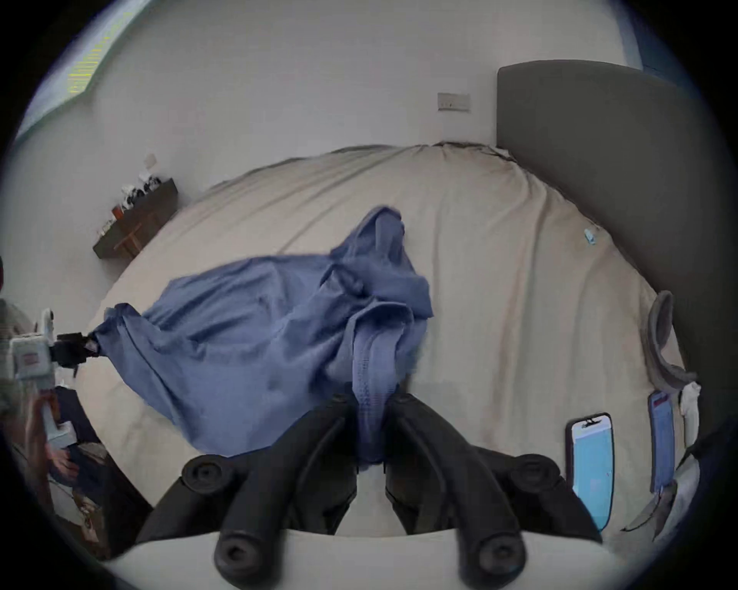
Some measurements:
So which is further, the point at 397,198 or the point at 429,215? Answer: point at 397,198
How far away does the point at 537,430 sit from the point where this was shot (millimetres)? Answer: 157
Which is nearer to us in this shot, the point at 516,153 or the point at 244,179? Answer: point at 516,153
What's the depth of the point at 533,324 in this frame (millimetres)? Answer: 238
